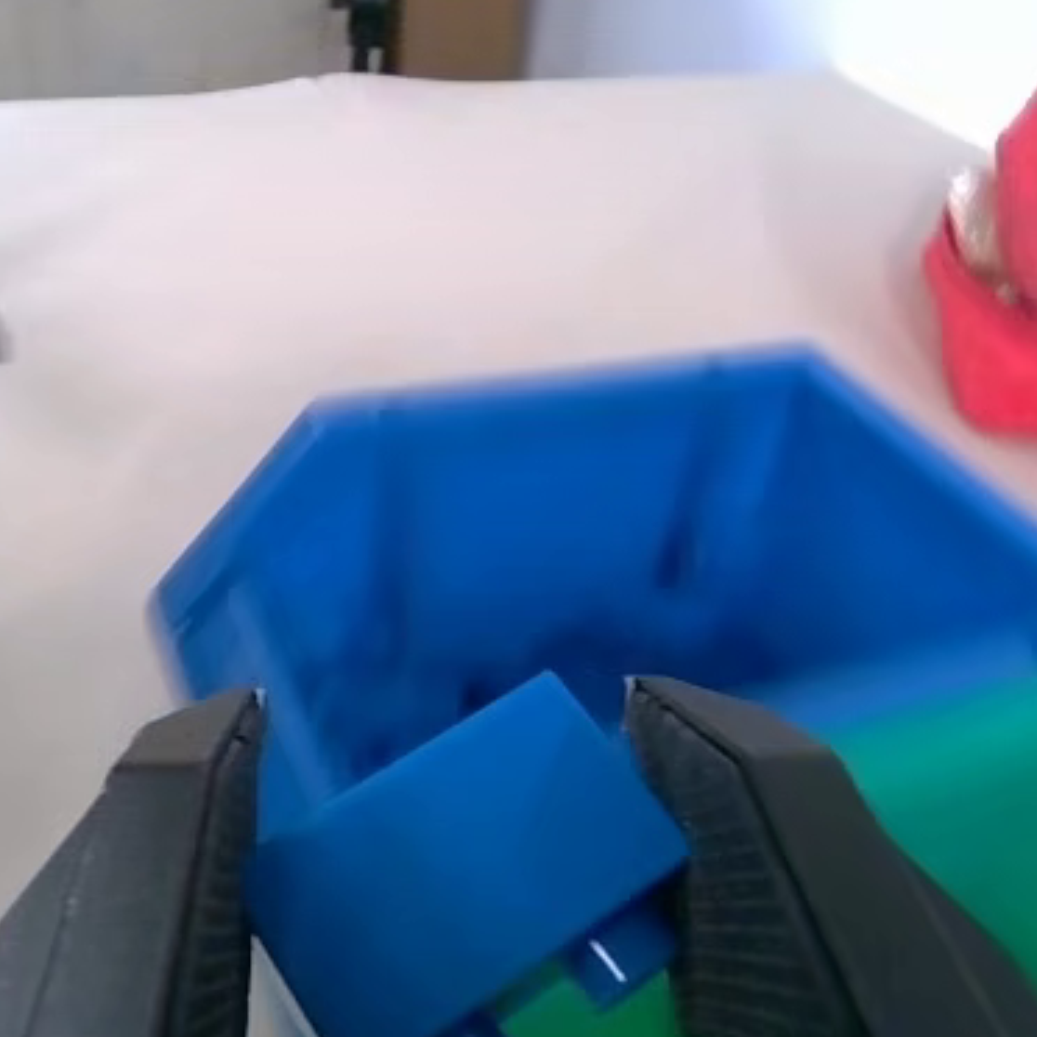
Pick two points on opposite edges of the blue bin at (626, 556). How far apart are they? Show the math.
True size ≈ 18.2 cm
Opposite edges: (166, 639), (989, 491)
Size in the image = √((989 - 166)² + (639 - 491)²) = 836 px
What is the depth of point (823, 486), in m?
0.272
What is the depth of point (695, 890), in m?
0.081
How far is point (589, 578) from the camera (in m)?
0.289
